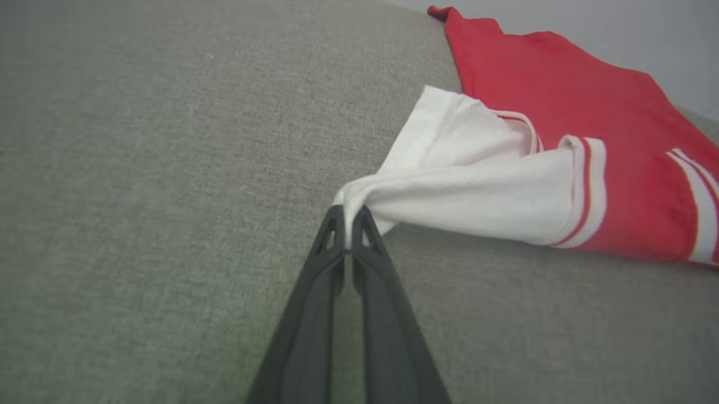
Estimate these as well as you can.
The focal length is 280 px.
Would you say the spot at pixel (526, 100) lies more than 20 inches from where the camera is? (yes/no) No
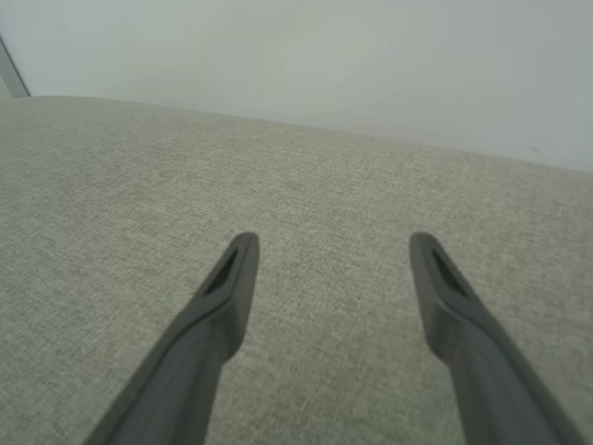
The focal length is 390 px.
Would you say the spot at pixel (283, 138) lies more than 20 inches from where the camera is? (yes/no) No
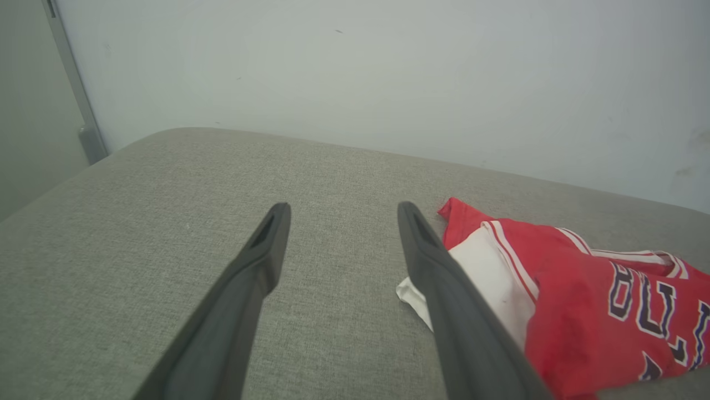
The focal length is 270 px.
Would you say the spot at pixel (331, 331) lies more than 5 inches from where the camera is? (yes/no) Yes
